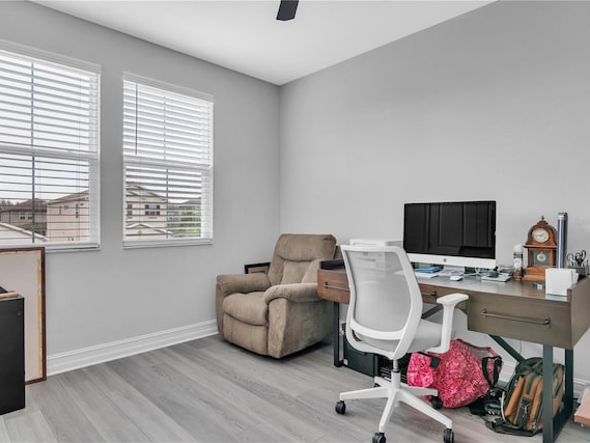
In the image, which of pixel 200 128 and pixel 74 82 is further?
pixel 200 128

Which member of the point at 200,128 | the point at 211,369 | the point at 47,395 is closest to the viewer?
the point at 47,395

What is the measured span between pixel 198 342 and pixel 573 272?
2876 millimetres

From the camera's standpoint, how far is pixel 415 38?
319 cm

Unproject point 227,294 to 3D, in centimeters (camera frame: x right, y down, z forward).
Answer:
(-62, 67, 348)

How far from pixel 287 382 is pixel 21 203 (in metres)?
2.27

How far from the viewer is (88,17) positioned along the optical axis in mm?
2864

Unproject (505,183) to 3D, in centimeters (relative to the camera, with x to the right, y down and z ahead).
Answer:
(147, -27, 274)

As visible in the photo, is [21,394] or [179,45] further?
[179,45]

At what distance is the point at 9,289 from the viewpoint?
8.20ft

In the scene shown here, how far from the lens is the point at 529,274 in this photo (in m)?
2.42

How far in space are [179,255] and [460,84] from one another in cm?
276

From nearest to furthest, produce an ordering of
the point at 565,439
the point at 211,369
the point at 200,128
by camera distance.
the point at 565,439 < the point at 211,369 < the point at 200,128

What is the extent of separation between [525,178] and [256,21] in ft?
7.43

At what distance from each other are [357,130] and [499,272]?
69.1 inches

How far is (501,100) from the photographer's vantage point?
2.75 m

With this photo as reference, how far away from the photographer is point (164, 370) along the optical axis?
283cm

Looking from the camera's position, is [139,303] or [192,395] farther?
[139,303]

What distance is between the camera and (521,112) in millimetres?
2668

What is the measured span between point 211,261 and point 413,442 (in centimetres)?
241

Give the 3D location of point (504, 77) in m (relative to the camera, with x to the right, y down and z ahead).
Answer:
(1.47, -1.01, 2.74)

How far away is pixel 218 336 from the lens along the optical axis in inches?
144

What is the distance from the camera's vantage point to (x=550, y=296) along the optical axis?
1.96m
